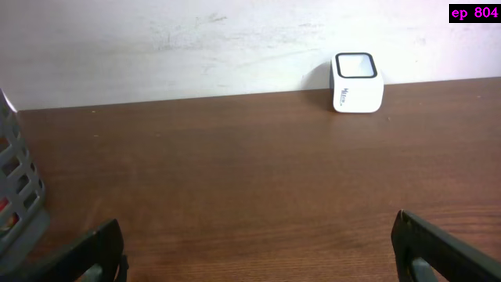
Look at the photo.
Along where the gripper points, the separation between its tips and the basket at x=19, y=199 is 124 millimetres.
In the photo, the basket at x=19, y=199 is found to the left of the gripper.
